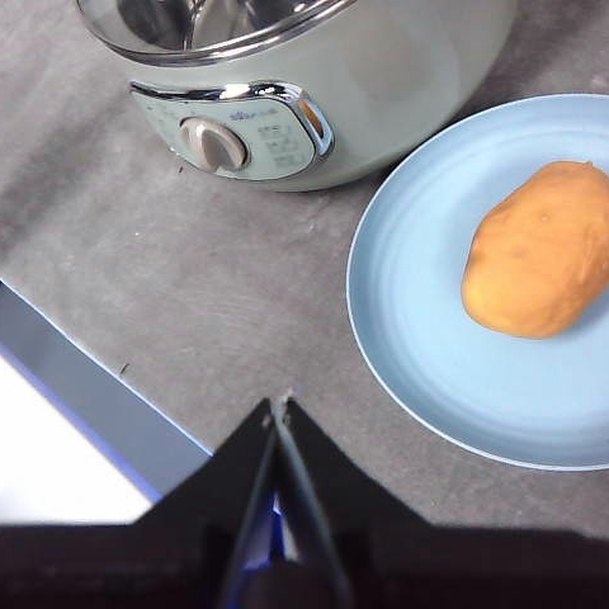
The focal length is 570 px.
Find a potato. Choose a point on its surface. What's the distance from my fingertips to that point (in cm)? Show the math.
Where the fingertips would meet: at (277, 413), depth ~ 13.4 cm
Potato: at (548, 248), depth ~ 25.3 cm
Forward = object depth - fingertip depth = 25.3 - 13.4 = 11.9 cm
Right of the fingertips ~ 11.9 cm
Down from the fingertips ~ -5.0 cm
Straight-line distance = sqrt(forward**2 + right**2 + down**2) = sqrt(11.9**2 + 11.9**2 + (-5.0)**2) = 17.6 cm
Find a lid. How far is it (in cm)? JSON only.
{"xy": [131, 32], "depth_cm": 32.1}
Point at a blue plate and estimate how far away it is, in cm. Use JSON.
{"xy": [579, 399], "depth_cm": 27.5}
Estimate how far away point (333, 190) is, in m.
0.379
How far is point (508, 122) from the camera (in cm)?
32.7
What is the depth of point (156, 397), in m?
0.376
